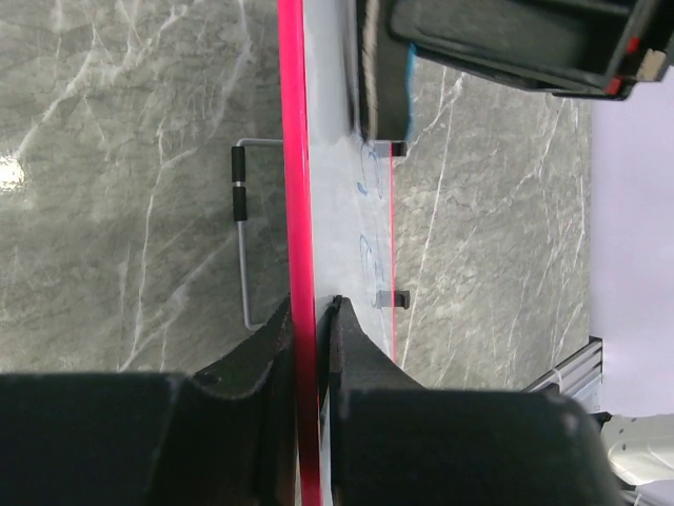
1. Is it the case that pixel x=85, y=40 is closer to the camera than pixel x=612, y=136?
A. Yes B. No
A. Yes
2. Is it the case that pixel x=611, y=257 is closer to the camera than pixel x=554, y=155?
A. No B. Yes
A. No
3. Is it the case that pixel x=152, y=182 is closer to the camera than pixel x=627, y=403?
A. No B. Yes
B. Yes
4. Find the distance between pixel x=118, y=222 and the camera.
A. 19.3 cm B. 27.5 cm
B. 27.5 cm
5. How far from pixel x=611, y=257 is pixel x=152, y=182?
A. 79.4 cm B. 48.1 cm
A. 79.4 cm
